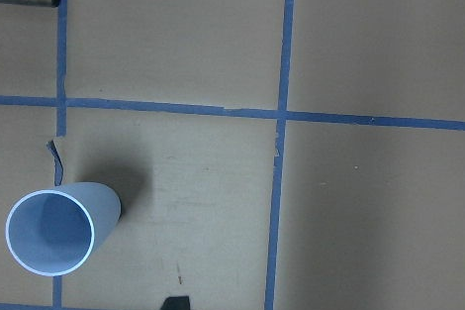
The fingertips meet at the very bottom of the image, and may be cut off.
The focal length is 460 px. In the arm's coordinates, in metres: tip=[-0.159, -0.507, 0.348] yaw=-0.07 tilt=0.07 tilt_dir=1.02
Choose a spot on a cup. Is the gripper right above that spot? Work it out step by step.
Cup: pixel (48, 231)
Where the gripper would land: (295, 179)
Gap right in the image: about -0.250 m
Gap up in the image: about -0.041 m
Image right, in the arm's axes = (cos(yaw), sin(yaw)) = (cos(-0.07), sin(-0.07)) = (0.998, -0.070)
Image up, in the arm's axes = (-sin(yaw), cos(yaw)) = (0.070, 0.998)
Move = gap right * image right + gap up * image up = -0.250 * (0.998, -0.070) + (-0.041) * (0.070, 0.998) = (-0.252, -0.023) m
Target = tip + move = (-0.159, -0.507) + (-0.252, -0.023) = (-0.411, -0.530) m
Length of the move = sqrt((-0.252)^2 + (-0.023)^2) = 0.253 m
Lined up (within 0.02 m)? 0.253 >= 0.02, so no
